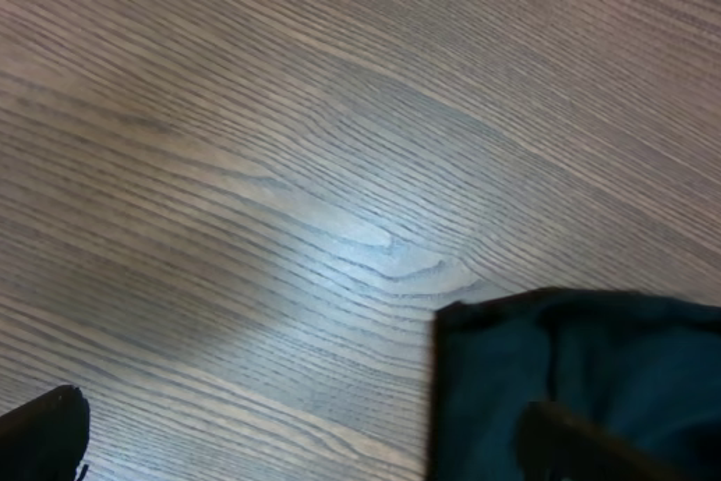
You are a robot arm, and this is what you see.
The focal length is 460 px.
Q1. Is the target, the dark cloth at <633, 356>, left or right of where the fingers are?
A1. It's right for the dark cloth at <633, 356>.

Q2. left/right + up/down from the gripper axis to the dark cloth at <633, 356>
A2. You'd move 22.8 cm right and 13.0 cm down.

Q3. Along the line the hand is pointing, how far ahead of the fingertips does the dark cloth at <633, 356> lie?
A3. Approximately 17.8 cm.

